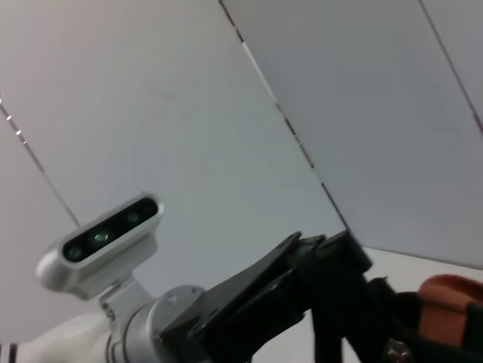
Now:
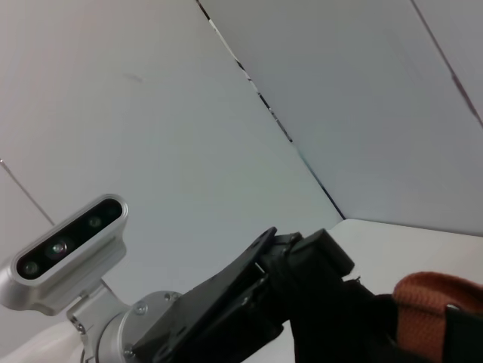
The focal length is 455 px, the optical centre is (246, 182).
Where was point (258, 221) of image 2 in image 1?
[274, 241]
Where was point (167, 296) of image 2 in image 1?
[194, 291]
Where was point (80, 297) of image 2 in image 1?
[112, 286]
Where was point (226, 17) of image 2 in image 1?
[260, 44]
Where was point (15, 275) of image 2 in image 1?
[61, 257]
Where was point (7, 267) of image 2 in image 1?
[54, 249]
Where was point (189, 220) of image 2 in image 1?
[207, 233]
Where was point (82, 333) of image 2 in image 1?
[111, 319]
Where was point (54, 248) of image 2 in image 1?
[96, 237]
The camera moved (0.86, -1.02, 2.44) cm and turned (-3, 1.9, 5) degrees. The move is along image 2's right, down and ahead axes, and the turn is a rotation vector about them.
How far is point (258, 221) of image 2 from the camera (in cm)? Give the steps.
In image 1: (274, 241)
Lens distortion: small
With the camera's turn undone = (274, 241) rotated by (3, -1.9, -5) degrees = (263, 215)
Shift in y = 215 - 221 = -6 px, too small to triangulate
Estimated depth ≈ 82.2 cm
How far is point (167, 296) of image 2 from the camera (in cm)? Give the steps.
In image 1: (194, 291)
Lens distortion: small
With the camera's turn undone = (194, 291) rotated by (3, -1.9, -5) degrees = (188, 271)
Shift in y = 271 - 296 = -25 px
Pixels from centre = 271 - 182 = 89 px
Depth = (focal length × move down - pixels from centre × move ahead) / shift = (455 × (-1.02) - 89 × 2.44) / (-25) = (-464.1 - 217.16) / (-25) = -681.26 / (-25) = 27.3 cm
